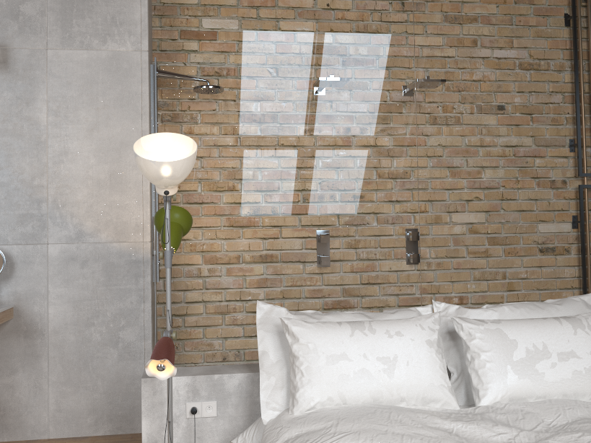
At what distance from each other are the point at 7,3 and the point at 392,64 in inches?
87.8

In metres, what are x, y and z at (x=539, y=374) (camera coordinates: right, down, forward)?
(1.03, 0.65, 2.75)

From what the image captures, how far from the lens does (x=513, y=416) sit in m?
2.57

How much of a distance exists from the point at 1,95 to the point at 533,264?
10.2 ft

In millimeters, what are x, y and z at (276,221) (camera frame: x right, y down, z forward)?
(-95, -2, 3226)

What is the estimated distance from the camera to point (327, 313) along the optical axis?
3.00 m

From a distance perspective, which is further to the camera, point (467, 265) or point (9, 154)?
point (9, 154)

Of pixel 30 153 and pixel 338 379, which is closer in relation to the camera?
pixel 338 379

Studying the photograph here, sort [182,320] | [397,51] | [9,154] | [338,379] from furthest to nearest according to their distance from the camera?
[9,154] > [397,51] > [182,320] > [338,379]

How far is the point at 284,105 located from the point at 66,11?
4.93 ft

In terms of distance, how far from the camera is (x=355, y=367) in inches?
104

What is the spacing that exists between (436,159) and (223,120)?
3.72ft

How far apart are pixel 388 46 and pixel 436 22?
302 mm

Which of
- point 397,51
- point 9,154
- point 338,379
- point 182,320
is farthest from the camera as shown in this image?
point 9,154

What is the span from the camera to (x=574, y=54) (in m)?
3.51

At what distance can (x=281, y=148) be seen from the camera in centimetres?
324

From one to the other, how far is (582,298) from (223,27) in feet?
7.43

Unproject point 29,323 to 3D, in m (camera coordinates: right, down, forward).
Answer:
(-1.51, 0.58, 3.62)

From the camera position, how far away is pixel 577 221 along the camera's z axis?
3.49m

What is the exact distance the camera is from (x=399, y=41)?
3.35 metres

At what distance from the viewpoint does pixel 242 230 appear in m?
3.20

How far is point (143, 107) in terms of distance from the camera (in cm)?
313

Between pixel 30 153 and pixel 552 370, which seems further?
pixel 30 153
